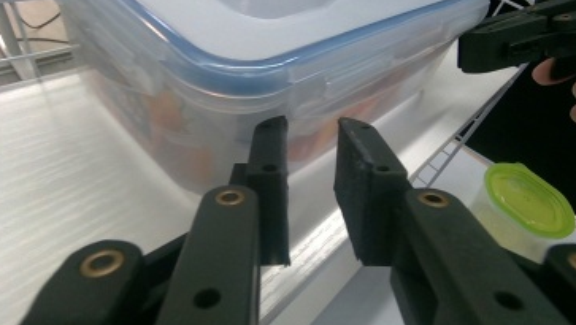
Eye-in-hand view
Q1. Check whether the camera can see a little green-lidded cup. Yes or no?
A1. Yes

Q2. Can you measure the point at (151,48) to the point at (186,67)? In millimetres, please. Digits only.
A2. 20

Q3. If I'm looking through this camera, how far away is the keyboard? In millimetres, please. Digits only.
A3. Can't see any keyboard

